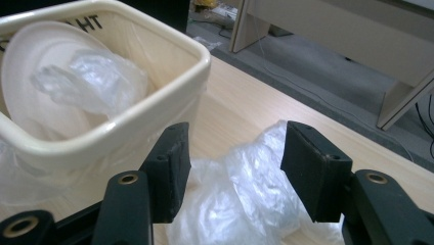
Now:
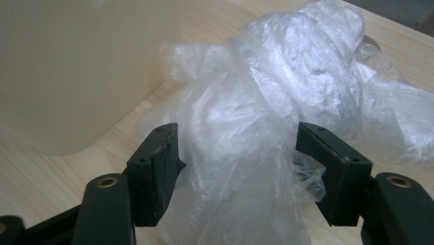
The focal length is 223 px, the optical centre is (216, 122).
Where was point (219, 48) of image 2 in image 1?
[215, 163]
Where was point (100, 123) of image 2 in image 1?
hidden
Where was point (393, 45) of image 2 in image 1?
[338, 144]
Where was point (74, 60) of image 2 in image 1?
hidden
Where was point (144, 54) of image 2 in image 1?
hidden
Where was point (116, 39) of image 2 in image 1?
hidden
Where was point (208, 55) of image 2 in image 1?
[208, 167]
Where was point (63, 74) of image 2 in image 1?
hidden
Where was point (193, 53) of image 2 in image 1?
[200, 165]
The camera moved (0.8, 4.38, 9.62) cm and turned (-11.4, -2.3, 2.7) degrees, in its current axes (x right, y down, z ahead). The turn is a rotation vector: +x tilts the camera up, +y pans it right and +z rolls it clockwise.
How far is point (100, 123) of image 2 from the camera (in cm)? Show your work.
Same point in image 1: hidden, so can't triangulate
Depth by eye ≈ 14.9 cm
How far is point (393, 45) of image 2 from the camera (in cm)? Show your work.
Same point in image 1: (338, 144)
Lens distortion: small
Without the rotation = (338, 144) rotated by (11.4, 2.3, -2.7) degrees = (350, 93)
Shift in y = 93 - 45 = 48 px
Pixels from centre = 93 - 122 = -29 px
Depth = (focal length × move down - pixels from centre × move ahead) / shift = (223 × 4.38 - (-29) × 9.62) / 48 = (976.74 - (-278.98)) / 48 = 1255.72 / 48 = 26.2 cm
